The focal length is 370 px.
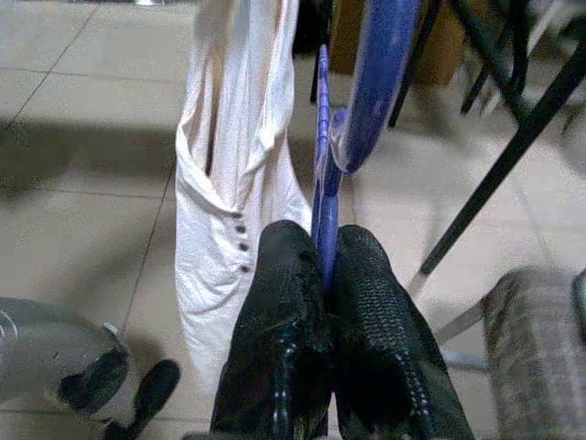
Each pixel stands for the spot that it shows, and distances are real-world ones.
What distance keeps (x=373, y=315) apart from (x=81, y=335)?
0.468m

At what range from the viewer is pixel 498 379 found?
0.494 metres

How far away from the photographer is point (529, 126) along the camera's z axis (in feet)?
1.971

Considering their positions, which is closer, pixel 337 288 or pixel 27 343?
pixel 337 288

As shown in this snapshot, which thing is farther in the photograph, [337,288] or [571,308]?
[571,308]

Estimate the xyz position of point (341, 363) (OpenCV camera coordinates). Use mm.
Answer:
(9, 24, 63)

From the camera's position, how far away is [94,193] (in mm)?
1036

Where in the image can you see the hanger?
(323,174)

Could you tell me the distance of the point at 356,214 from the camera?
104.1 cm

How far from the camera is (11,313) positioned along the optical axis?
0.353 m

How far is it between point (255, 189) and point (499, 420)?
44.9 centimetres

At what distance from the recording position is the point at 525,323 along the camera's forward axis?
469 mm

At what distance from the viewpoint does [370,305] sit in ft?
0.208

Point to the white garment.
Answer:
(229, 174)

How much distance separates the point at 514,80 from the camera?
2.071ft

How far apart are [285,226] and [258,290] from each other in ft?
0.066

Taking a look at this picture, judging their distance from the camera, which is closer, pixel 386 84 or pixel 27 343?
pixel 386 84

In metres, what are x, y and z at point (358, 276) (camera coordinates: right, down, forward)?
(0.013, 0.011, 0.071)

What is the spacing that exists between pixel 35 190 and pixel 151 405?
714mm
